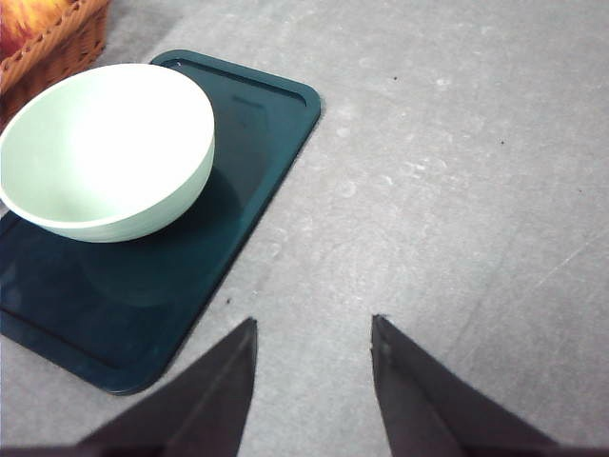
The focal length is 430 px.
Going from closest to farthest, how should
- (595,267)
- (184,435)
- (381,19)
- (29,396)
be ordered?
(184,435) → (29,396) → (595,267) → (381,19)

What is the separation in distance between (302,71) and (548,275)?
257 millimetres

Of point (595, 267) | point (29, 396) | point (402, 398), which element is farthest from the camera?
point (595, 267)

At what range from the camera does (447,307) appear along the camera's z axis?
270 mm

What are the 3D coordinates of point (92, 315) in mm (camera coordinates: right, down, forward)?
(-137, 55, 269)

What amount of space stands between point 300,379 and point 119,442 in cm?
19.2

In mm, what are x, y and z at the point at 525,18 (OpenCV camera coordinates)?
(204, -200, 414)

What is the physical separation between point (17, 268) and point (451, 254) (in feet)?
0.950

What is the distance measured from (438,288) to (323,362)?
0.087m

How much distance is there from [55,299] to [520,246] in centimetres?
30.5

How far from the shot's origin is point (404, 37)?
0.405m

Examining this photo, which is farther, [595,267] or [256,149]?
[256,149]

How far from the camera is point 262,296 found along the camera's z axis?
276 millimetres

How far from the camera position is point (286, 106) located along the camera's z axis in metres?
0.357

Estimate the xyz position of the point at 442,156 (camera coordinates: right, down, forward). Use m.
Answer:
(0.100, -0.054, 0.331)

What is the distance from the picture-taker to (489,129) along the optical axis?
344mm

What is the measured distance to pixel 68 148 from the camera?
0.978ft

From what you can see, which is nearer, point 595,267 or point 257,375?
point 257,375

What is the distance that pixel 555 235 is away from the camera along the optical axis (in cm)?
29.3

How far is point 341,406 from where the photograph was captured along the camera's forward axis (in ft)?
0.794

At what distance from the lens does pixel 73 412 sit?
243 mm

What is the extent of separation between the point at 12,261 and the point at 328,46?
309mm
